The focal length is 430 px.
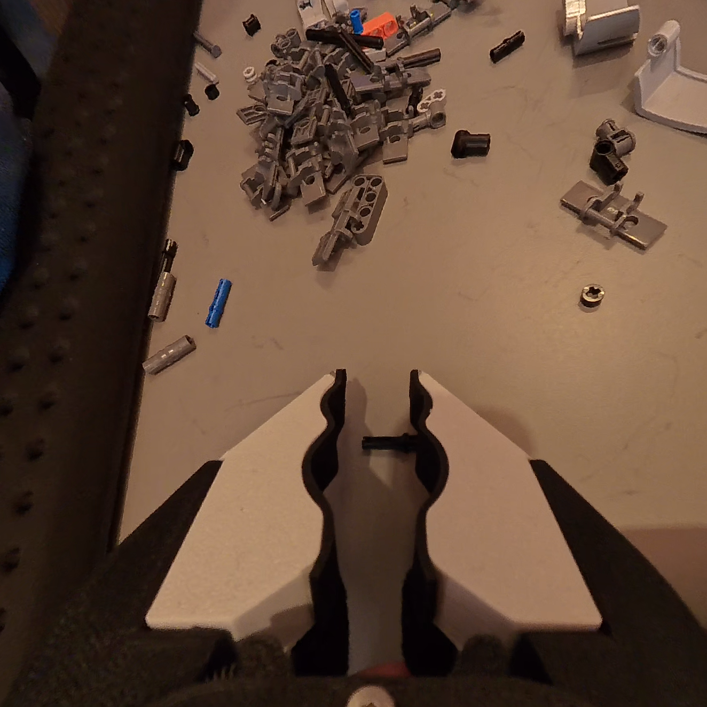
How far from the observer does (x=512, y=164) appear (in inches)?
7.71

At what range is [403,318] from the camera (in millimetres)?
179

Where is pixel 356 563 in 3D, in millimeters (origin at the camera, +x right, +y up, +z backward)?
(2, -74, -141)

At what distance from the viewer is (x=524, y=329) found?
161 millimetres

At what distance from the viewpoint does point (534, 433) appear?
0.142m

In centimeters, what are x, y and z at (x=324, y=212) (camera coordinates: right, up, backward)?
(-1.2, 6.4, -21.9)

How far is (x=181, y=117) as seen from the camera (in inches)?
11.34

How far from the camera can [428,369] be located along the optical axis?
0.166 m

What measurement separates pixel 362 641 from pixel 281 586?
0.090m

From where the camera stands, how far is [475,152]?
0.663ft

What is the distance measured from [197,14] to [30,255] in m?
0.202

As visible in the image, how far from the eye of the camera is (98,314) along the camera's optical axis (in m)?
0.207

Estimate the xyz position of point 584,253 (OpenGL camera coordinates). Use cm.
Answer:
(9.0, 3.6, -16.6)

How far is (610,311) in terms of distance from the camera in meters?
0.153

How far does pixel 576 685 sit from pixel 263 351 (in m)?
0.166

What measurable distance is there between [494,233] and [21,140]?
0.829 ft
